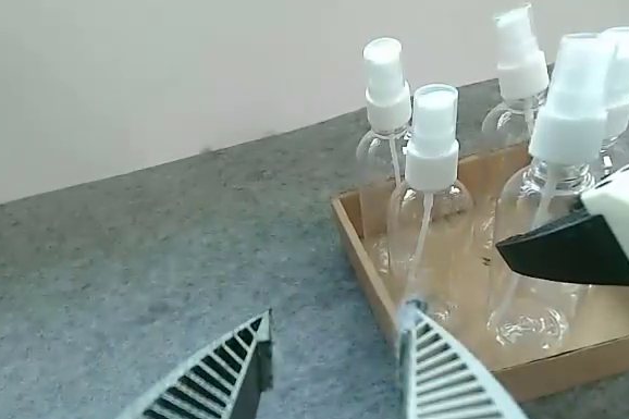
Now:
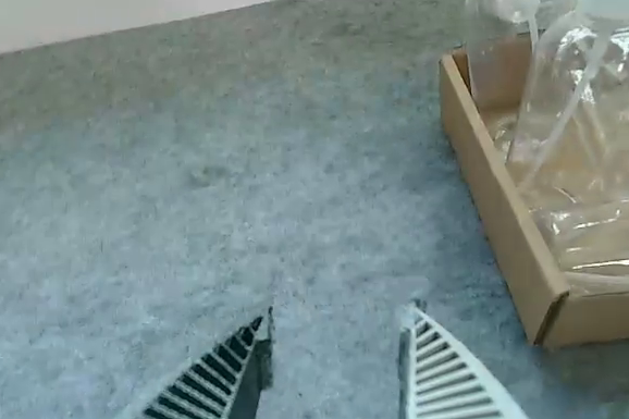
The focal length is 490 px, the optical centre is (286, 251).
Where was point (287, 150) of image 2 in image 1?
[221, 282]
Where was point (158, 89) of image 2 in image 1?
[106, 238]
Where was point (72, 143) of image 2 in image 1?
[29, 293]
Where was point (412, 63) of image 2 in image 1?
[316, 200]
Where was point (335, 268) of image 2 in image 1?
hidden
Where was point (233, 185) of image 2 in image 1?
[176, 318]
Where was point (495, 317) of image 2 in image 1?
[395, 407]
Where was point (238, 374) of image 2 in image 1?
on the gripper
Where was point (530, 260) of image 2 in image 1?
hidden
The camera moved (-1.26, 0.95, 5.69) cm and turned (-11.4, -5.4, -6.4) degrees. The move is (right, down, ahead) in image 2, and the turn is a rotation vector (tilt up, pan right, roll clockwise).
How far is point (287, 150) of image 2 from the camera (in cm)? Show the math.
Match in image 1: (221, 282)
Lens distortion: small
With the camera's turn undone = (221, 282) rotated by (11.4, 5.4, 6.4) degrees = (270, 179)
Disparity in y = 179 - 150 = 29 px
Pixels from centre = 179 - 251 = -72 px
Depth = (focal length * move down - pixels from centre * move ahead) / disparity = (490 * 0.95 - (-72) * 5.69) / 29 = (465.5 - (-409.68)) / 29 = 875.18 / 29 = 30.2 cm
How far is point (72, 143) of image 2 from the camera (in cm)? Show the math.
Match in image 1: (29, 293)
Lens distortion: small
With the camera's turn undone = (29, 293) rotated by (11.4, 5.4, 6.4) degrees = (86, 170)
Disparity in y = 170 - 143 = 27 px
Pixels from centre = 170 - 251 = -81 px
Depth = (focal length * move down - pixels from centre * move ahead) / disparity = (490 * 0.95 - (-81) * 5.69) / 27 = (465.5 - (-460.89)) / 27 = 926.39 / 27 = 34.3 cm
